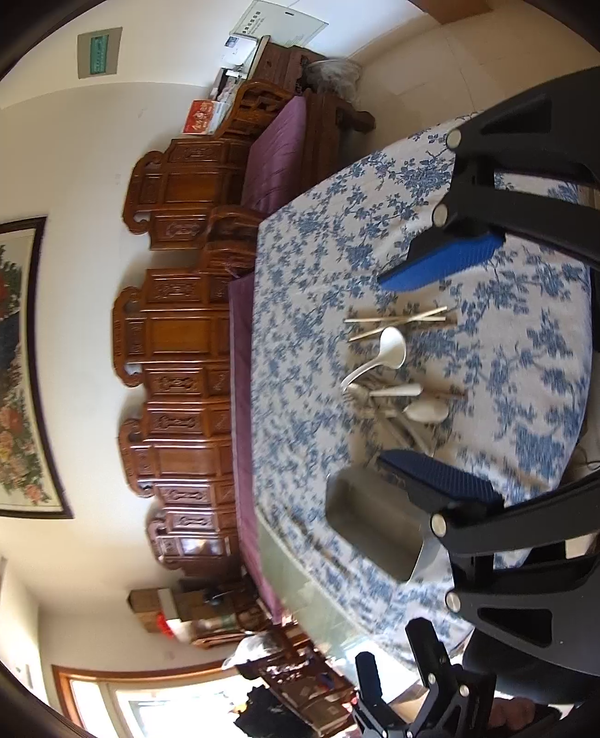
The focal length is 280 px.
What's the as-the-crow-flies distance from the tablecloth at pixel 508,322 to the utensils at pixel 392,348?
17.2cm
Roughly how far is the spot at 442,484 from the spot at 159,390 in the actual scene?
154.1cm
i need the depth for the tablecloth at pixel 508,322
24.9cm
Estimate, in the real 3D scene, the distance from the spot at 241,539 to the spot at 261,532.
89.3cm
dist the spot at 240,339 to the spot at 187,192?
87.7cm
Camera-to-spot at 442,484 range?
8.2cm
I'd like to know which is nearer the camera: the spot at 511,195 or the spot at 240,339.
The spot at 511,195
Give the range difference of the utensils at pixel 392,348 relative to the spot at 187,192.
-79.6cm
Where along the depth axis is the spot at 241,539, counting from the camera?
159.2cm
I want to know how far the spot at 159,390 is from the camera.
136.3cm
